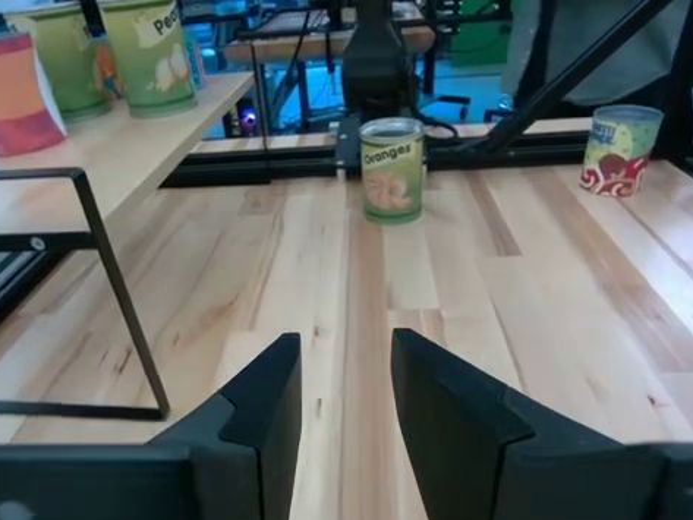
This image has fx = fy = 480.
Prompt: Does the end effector need a leftward or rightward shift to align with the can at x=391, y=136? Answer in a sentence.
Response: It's right for the can at x=391, y=136.

Prompt: how far do I still have to push forward to be even with the can at x=391, y=136
I need it in cm. Tell me briefly.
Response: Still 40.8 centimetres.

Prompt: In the gripper's frame of reference, is the can at x=391, y=136 up or down from the jaws' axis, and how much in cm? Tell me briefly.
Response: Looks like 1.6 centimetres up.

